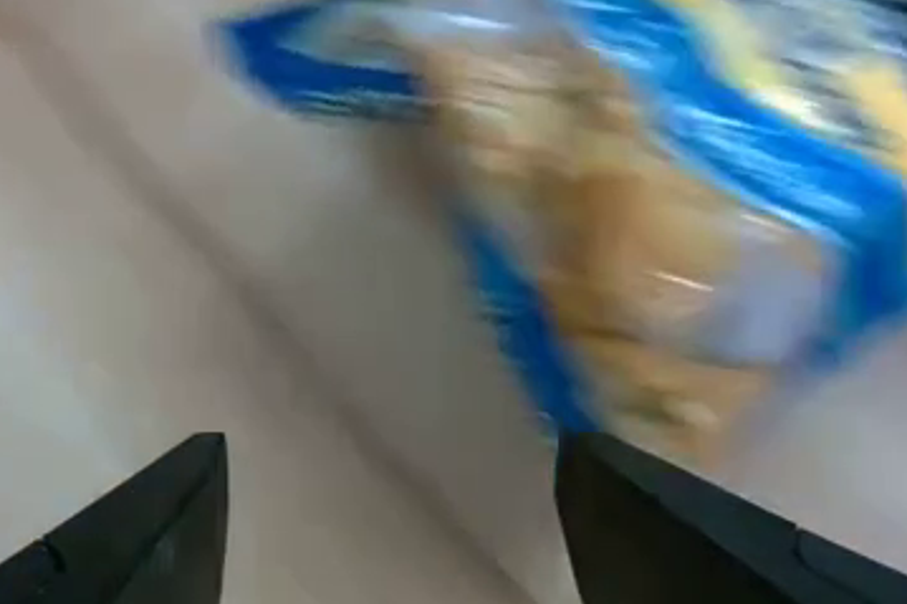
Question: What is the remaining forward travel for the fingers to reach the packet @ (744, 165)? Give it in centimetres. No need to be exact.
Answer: 5 cm in the pointing direction.

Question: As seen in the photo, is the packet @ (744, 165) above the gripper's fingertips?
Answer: Yes.

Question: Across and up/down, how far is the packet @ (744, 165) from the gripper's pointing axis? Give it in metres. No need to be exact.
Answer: Move the gripper 0.06 m to the right and 0.03 m up.

